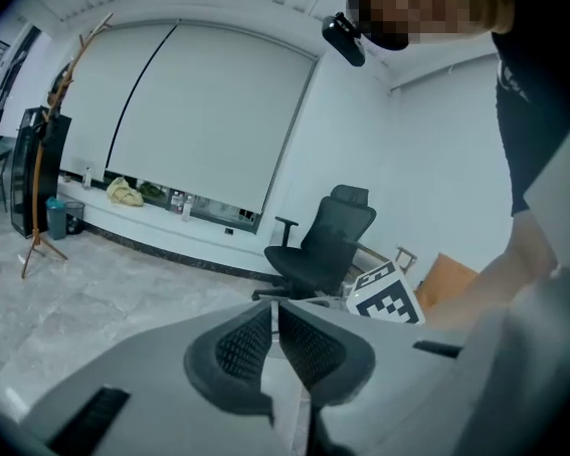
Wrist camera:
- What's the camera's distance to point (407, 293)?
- about 122 mm
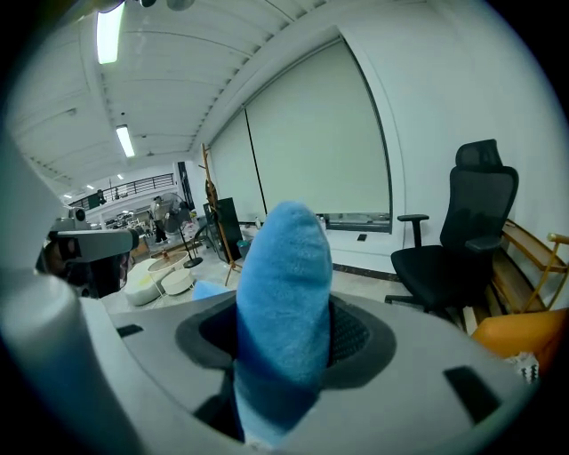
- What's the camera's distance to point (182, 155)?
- about 3183 mm
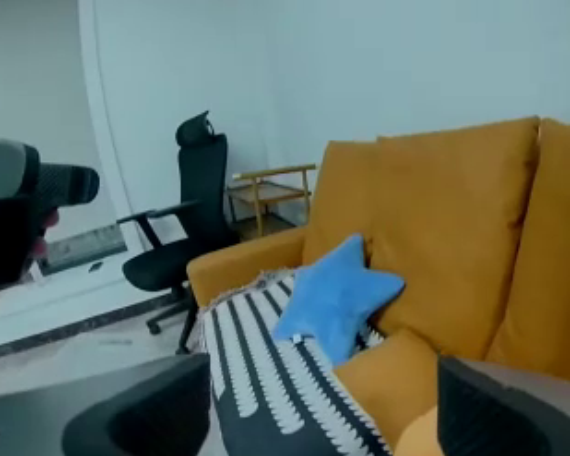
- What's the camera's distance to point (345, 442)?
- about 401 mm
